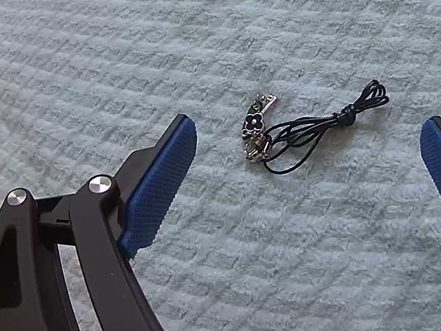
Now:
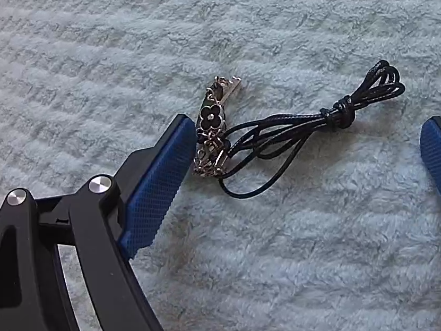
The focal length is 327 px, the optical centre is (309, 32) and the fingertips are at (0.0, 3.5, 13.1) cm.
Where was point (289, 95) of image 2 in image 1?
[311, 104]
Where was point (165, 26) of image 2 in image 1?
[215, 55]
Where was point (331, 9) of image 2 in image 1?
[338, 44]
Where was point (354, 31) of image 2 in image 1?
[355, 60]
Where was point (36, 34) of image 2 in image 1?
[98, 56]
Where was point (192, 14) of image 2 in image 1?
[236, 46]
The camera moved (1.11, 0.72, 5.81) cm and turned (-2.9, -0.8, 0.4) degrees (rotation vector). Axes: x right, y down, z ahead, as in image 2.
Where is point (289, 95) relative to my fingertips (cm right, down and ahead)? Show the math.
Same point in image 1: (311, 104)
Lens distortion: small
Without the rotation = (311, 104) rotated by (2.9, 0.8, -0.4) degrees = (316, 87)
Shift in x = 316 - 289 = 27 px
Pixels from centre = 316 - 309 = 7 px
Depth = (focal length × move right - pixels from centre × move ahead) / shift = (327 × 1.11 - 7 × 5.81) / 27 = (362.97 - 40.67) / 27 = 322.3 / 27 = 11.9 cm
Right of the camera = (x - centre x) × depth / focal length = (289 - 309) × 11.9 / 327 = -0.7 cm
Down from the camera = (y - centre y) × depth / focal length = (95 - 32) × 11.9 / 327 = 2.3 cm
From the fingertips = (right, down, depth) - fingertips = (-0.7, 2.3, 11.9) - (0.0, 3.5, 13.1) = (-0.7, -1.2, -1.2) cm
Would the fingertips close on that exact spot? maybe
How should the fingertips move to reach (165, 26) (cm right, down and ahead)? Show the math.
Same point in image 1: (215, 55)
Lens distortion: too large to triangulate
Depth ≈ 14.2 cm
Right of the camera ≈ -6.7 cm
Down from the camera ≈ -0.2 cm
From the fingertips = (right, down, depth) - fingertips = (-6.7, -0.2, 14.2) - (0.0, 3.5, 13.1) = (-6.7, -3.7, 1.1) cm
Would the fingertips close on that exact spot? no
